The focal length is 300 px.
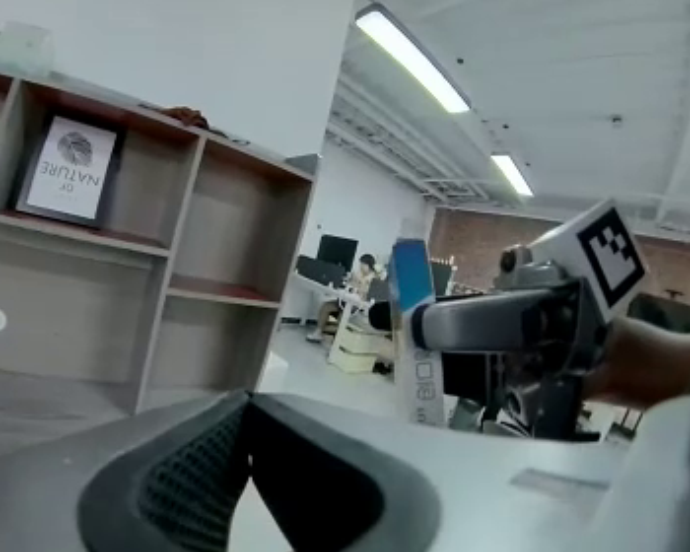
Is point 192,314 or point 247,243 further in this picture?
point 247,243

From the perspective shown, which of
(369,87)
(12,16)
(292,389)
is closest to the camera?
(12,16)

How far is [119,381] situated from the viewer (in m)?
0.52

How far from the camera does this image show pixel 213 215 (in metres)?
0.60

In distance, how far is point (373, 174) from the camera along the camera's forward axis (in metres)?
4.51

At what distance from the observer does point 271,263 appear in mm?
665

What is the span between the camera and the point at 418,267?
184 mm

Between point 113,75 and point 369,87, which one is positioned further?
point 369,87

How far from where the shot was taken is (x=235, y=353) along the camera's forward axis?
2.287ft

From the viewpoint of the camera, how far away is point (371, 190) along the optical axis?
4.55 meters

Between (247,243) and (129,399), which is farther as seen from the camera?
(247,243)

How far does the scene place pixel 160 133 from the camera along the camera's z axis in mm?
423

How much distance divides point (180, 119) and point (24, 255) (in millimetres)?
394

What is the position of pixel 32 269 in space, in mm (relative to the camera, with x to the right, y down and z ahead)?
(-558, 2, 346)

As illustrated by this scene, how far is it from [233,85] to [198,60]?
0.322 feet

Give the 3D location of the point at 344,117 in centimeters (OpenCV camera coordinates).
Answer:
(8.1, -201.7, 359.8)

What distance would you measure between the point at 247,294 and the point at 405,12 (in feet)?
7.64

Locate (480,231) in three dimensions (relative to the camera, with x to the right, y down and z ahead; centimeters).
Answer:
(225.3, -68.7, 504.8)

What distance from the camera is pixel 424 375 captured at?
17.8 cm

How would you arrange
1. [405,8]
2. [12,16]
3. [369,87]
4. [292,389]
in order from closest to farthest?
[12,16]
[405,8]
[292,389]
[369,87]

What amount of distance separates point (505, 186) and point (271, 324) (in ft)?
15.73

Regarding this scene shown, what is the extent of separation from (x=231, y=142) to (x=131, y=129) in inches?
8.04

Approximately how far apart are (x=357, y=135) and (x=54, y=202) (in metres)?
4.02
